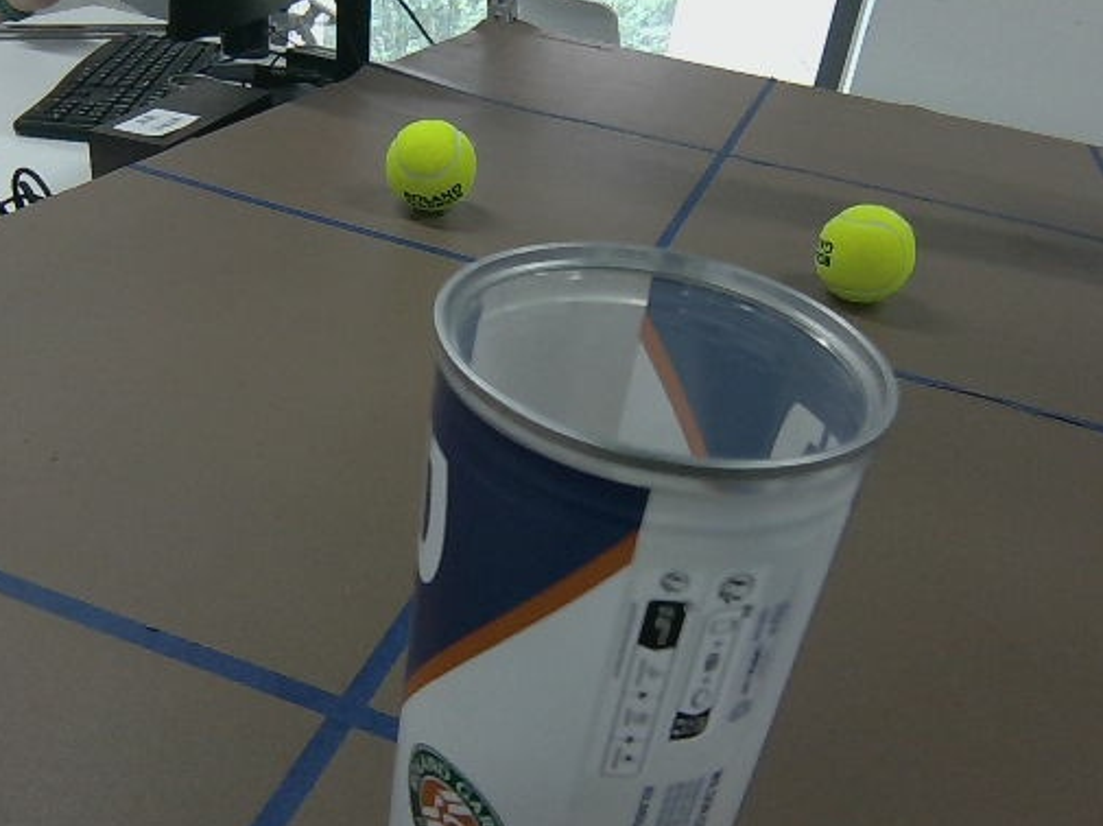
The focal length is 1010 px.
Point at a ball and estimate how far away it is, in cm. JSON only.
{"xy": [866, 256], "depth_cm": 70.4}
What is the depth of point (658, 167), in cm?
95.3
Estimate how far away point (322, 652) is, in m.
0.384
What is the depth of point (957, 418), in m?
0.607
